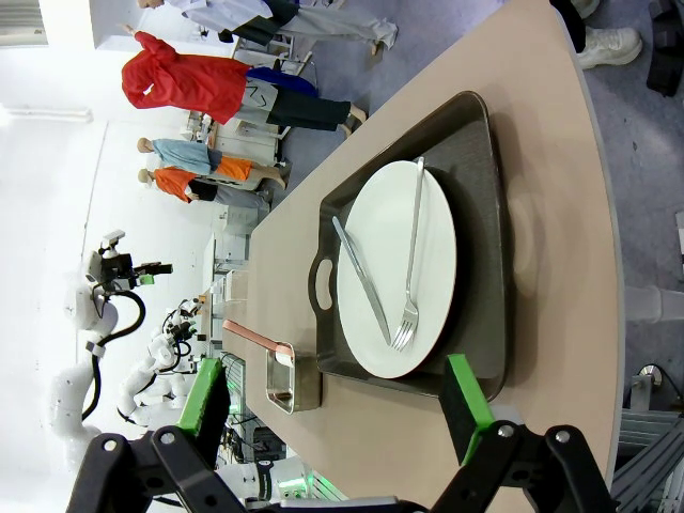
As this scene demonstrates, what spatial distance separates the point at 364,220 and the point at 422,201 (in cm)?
13.1

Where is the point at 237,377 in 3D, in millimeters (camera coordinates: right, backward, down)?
(-651, -2249, 700)

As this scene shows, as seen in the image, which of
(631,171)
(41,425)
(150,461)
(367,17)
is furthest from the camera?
(41,425)

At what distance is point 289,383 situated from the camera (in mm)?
790

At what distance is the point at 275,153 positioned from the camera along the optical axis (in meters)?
4.214

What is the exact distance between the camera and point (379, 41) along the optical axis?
2346 mm

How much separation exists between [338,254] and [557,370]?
42.6cm

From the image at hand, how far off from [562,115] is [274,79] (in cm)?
257.6

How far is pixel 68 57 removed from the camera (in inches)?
94.82

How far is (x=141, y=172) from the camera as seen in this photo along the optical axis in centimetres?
416.6

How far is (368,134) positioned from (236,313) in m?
1.942

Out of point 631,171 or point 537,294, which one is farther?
point 631,171

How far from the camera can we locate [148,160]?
13.944ft

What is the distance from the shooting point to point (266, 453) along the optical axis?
211.5cm

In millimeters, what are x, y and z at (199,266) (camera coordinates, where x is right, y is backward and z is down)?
(-1821, -4654, 36)

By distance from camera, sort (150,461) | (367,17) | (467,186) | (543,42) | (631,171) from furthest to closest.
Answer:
(367,17), (631,171), (467,186), (543,42), (150,461)

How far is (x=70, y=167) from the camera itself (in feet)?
11.778

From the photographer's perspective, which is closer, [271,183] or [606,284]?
[606,284]

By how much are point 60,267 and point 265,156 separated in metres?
2.683

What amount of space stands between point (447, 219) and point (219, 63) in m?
2.225

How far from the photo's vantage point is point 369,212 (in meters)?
0.526

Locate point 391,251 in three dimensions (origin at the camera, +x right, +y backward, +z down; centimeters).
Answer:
(5.9, -47.5, -1.5)

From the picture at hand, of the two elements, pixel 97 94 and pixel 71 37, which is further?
pixel 97 94
